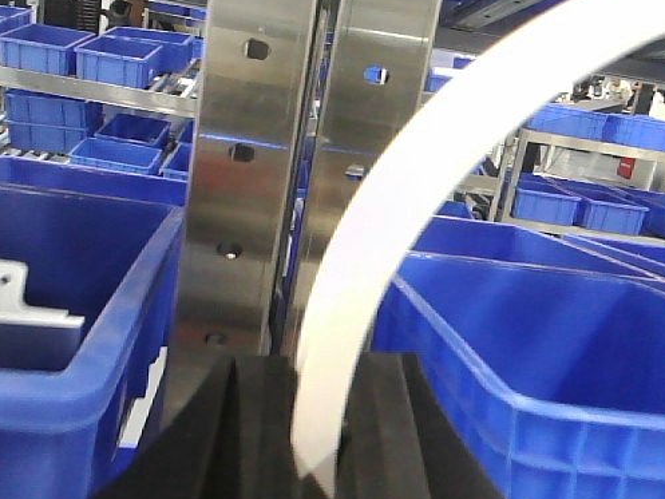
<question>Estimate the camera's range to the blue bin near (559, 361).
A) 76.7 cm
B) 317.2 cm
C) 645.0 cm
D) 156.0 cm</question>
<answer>A</answer>
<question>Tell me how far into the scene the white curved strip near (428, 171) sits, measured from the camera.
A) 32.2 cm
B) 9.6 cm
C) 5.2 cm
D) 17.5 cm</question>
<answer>B</answer>
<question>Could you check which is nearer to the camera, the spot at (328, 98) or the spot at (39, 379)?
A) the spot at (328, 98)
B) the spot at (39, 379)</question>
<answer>B</answer>
